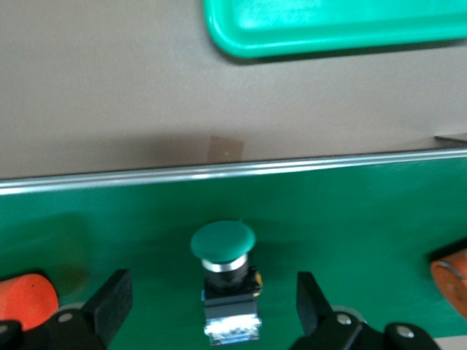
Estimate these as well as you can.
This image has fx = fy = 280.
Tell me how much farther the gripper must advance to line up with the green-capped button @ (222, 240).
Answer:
0.015 m
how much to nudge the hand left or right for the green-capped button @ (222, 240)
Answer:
right 0.003 m
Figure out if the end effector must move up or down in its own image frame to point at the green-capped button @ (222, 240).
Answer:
up
